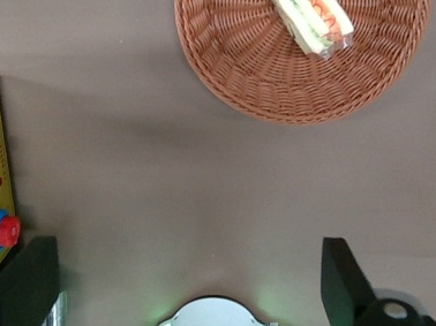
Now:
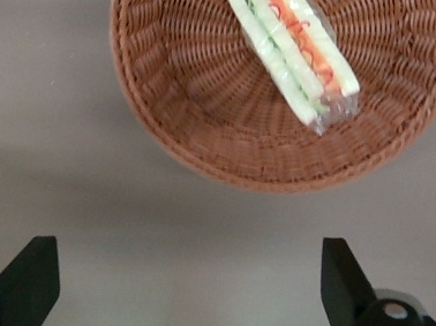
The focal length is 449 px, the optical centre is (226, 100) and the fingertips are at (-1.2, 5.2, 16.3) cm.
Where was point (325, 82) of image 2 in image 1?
[330, 25]
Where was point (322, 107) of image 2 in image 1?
[328, 41]
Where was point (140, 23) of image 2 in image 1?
out of view
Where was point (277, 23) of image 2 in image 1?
out of view
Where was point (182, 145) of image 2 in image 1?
[222, 85]
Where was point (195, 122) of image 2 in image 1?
[230, 70]
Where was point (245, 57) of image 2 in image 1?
[269, 20]
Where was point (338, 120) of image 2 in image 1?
[339, 51]
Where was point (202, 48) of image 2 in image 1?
[237, 14]
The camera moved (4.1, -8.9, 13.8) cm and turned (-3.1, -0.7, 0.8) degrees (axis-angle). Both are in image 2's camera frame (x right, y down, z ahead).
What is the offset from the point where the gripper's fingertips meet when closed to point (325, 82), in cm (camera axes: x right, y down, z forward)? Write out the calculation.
In image 1: (330, 25)
Lens distortion: small
Without the rotation = (330, 25) rotated by (3.1, 0.7, -0.8) degrees = (336, -2)
Shift in y = -2 − 82 = -84 px
Pixels from centre = -2 − 100 = -102 px
Depth = (focal length × move down − pixels from centre × move ahead) / shift = (449 × (-8.9) − (-102) × 13.8) / (-84) = (-3996.1 − (-1407.6)) / (-84) = -2588.5 / (-84) = 30.8 cm
Right of the camera = (x − centre x) × depth / focal length = (325 − 226) × 30.8 / 449 = 6.8 cm
Down from the camera = (y − centre y) × depth / focal length = (82 − 100) × 30.8 / 449 = -1.2 cm
From the fingertips = (right, down, depth) − fingertips = (6.8, -1.2, 30.8) − (-1.2, 5.2, 16.3) = (8.0, -6.4, 14.5) cm
Would closing now pinch that exact spot? no
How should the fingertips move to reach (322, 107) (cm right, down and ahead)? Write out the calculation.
In image 1: (328, 41)
Lens distortion: small
Without the rotation = (328, 41) rotated by (3.1, 0.7, -0.8) degrees = (334, 14)
Shift in y = 14 − 107 = -93 px
Pixels from centre = 14 − 100 = -86 px
Depth = (focal length × move down − pixels from centre × move ahead) / shift = (449 × (-8.9) − (-86) × 13.8) / (-93) = (-3996.1 − (-1186.8)) / (-93) = -2809.3 / (-93) = 30.2 cm
Right of the camera = (x − centre x) × depth / focal length = (322 − 226) × 30.2 / 449 = 6.5 cm
Down from the camera = (y − centre y) × depth / focal length = (107 − 100) × 30.2 / 449 = 0.5 cm
From the fingertips = (right, down, depth) − fingertips = (6.5, 0.5, 30.2) − (-1.2, 5.2, 16.3) = (7.7, -4.7, 13.9) cm
Would closing now pinch that exact spot? no
